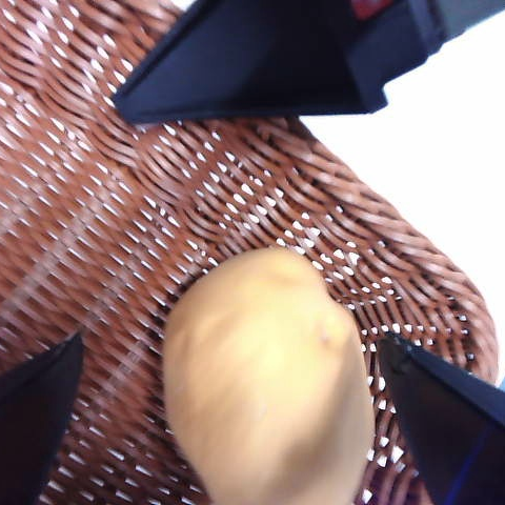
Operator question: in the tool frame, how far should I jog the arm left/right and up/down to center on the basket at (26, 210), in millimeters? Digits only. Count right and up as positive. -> [-81, 21]
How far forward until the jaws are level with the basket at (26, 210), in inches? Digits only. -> 2.7
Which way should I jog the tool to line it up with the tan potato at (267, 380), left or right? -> right
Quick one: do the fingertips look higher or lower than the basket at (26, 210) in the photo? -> lower
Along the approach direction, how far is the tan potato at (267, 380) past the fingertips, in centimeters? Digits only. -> 0.5
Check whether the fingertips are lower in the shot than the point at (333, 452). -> no
